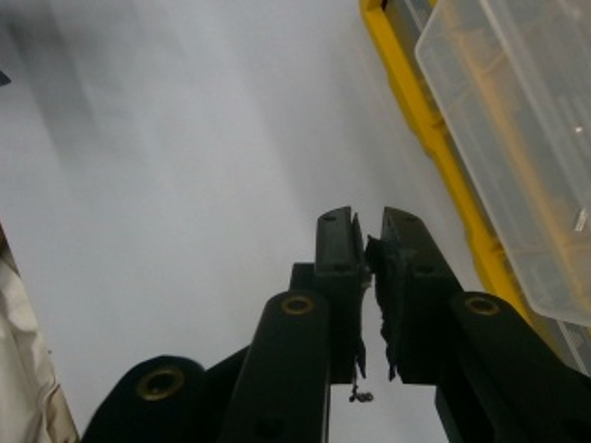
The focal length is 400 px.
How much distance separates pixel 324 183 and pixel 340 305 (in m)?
0.293

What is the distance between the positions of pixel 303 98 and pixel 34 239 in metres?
0.265

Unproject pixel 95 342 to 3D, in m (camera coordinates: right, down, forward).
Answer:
(-0.168, 0.102, 0.351)

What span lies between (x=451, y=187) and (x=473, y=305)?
0.972 feet

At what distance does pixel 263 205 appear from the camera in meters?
0.363

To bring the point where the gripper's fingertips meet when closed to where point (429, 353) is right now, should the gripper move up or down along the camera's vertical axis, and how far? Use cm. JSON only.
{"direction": "down", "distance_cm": 1.9}

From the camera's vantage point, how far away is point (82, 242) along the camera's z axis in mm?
359

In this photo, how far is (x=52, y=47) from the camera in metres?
0.377

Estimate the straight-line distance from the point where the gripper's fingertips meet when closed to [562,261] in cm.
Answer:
20.1

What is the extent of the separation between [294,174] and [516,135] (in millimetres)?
186

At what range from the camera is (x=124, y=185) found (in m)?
0.365

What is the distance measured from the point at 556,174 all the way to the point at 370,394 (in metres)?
0.230

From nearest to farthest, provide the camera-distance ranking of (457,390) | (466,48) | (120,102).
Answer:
1. (457,390)
2. (466,48)
3. (120,102)

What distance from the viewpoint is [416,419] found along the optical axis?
0.343m

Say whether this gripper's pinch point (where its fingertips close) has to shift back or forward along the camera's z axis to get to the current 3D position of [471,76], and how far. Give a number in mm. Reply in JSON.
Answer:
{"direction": "forward", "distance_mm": 143}

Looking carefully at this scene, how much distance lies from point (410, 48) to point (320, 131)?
4.15 inches

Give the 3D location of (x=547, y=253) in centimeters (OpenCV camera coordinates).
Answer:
(16.6, 2.1, 25.0)

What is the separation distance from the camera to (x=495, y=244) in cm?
32.5

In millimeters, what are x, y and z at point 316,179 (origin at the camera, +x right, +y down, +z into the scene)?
(20, -38, 365)

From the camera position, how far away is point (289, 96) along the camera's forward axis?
0.374 meters

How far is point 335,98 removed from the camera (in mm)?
373

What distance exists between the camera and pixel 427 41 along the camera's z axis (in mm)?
282

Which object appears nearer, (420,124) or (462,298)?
(462,298)

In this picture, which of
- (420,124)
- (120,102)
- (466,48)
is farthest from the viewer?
(120,102)

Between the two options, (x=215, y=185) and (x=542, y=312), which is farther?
(x=215, y=185)

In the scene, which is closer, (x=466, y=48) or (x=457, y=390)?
(x=457, y=390)

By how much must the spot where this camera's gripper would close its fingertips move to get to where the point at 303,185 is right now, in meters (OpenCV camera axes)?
(-0.009, -0.039, 0.254)
